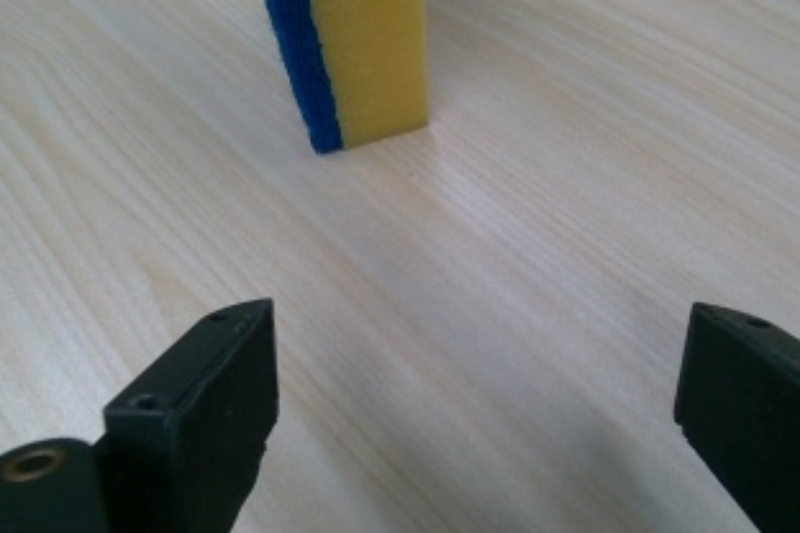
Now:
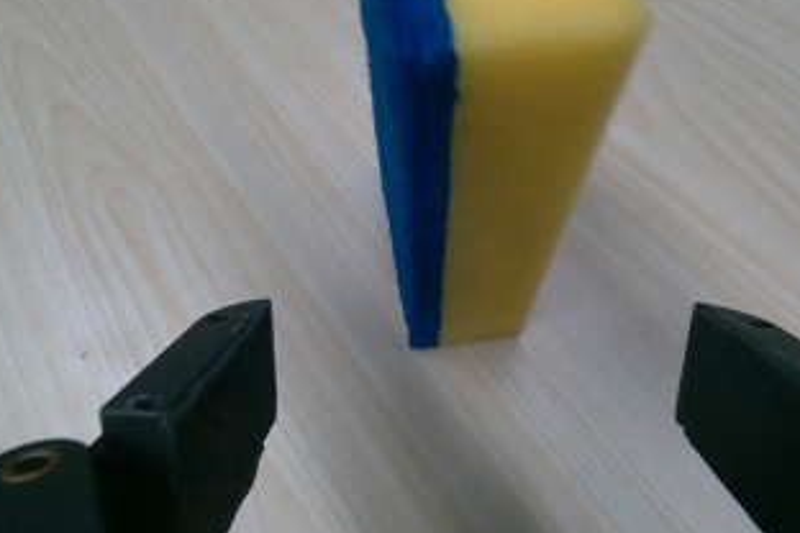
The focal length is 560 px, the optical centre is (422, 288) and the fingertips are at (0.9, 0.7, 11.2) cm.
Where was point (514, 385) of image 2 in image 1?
[428, 171]
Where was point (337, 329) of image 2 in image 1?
[236, 149]
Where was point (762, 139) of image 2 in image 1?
out of view
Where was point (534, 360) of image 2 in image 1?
[445, 145]
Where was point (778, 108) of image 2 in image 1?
out of view
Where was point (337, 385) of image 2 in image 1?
[242, 200]
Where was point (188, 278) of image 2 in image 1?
[77, 130]
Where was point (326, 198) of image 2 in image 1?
[216, 40]
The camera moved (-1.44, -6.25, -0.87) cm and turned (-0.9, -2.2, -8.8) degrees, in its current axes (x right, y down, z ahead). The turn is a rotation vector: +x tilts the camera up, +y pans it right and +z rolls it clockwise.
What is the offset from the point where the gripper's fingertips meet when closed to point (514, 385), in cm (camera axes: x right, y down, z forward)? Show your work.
Match in image 1: (428, 171)
Lens distortion: small
With the camera's turn undone = (428, 171) rotated by (0.9, 2.2, 8.8) degrees = (468, 166)
Disparity in y = 166 - 385 = -219 px
Pixels from centre = 166 - 288 = -122 px
Depth = (focal length * move down - pixels from centre * move ahead) / disparity = (560 * (-6.25) - (-122) * (-0.87)) / (-219) = (-3500 - 106.14) / (-219) = -3606.14 / (-219) = 16.5 cm
Right of the camera = (x - centre x) * depth / focal length = (514 - 422) * 16.5 / 560 = 2.7 cm
Down from the camera = (y - centre y) * depth / focal length = (385 - 288) * 16.5 / 560 = 2.9 cm
From the fingertips = (right, down, depth) - fingertips = (2.7, 2.9, 16.5) - (0.9, 0.7, 11.2) = (1.8, 2.2, 5.3) cm
Between the fingers? no
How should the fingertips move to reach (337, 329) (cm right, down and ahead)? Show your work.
Match in image 1: (236, 149)
Lens distortion: small
With the camera's turn undone = (236, 149) rotated by (0.9, 2.2, 8.8) degrees = (283, 116)
Disparity in y = 116 - 329 = -213 px
Pixels from centre = 116 - 288 = -172 px
Depth = (focal length * move down - pixels from centre * move ahead) / disparity = (560 * (-6.25) - (-172) * (-0.87)) / (-213) = (-3500 - 149.64) / (-213) = -3649.64 / (-213) = 17.1 cm
Right of the camera = (x - centre x) * depth / focal length = (337 - 422) * 17.1 / 560 = -2.6 cm
Down from the camera = (y - centre y) * depth / focal length = (329 - 288) * 17.1 / 560 = 1.3 cm
From the fingertips = (right, down, depth) - fingertips = (-2.6, 1.3, 17.1) - (0.9, 0.7, 11.2) = (-3.5, 0.6, 5.9) cm
Between the fingers? no
